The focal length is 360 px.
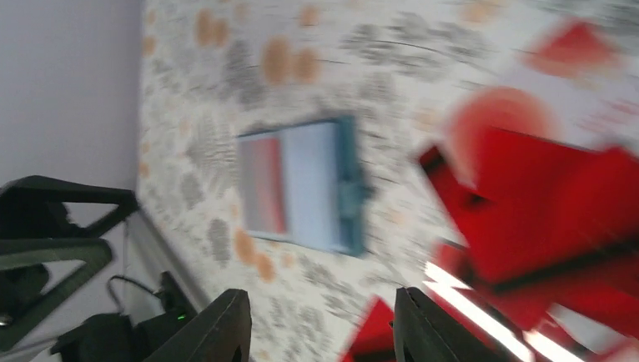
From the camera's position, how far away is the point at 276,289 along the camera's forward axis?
0.353 metres

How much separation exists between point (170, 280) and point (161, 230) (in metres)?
0.085

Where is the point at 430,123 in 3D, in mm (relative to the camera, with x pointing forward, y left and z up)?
(213, -66, 34)

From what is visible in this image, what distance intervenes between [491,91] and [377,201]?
0.331 feet

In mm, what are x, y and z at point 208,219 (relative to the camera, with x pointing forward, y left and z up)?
(447, 138, -48)

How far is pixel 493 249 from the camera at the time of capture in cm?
19.2

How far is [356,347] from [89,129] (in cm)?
56.7

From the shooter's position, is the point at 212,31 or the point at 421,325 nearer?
the point at 421,325

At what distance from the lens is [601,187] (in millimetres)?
155

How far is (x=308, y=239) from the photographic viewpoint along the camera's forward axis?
0.285 meters

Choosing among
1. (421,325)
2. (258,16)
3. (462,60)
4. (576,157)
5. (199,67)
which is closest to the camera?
(421,325)

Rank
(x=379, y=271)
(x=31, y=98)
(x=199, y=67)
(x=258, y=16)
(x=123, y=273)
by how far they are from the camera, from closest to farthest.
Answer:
1. (x=379, y=271)
2. (x=258, y=16)
3. (x=199, y=67)
4. (x=31, y=98)
5. (x=123, y=273)

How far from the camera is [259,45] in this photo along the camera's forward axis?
13.00 inches

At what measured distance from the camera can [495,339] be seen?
7.75 inches

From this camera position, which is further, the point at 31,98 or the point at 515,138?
the point at 31,98

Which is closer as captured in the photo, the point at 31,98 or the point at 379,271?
the point at 379,271

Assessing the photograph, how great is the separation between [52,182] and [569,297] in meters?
0.327

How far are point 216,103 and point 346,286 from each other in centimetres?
24.8

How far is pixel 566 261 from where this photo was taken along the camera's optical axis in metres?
0.167

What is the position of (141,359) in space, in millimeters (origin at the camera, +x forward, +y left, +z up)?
(438, 220, -221)

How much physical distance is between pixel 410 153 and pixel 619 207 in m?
0.106

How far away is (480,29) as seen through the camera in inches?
7.34

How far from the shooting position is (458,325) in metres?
0.069
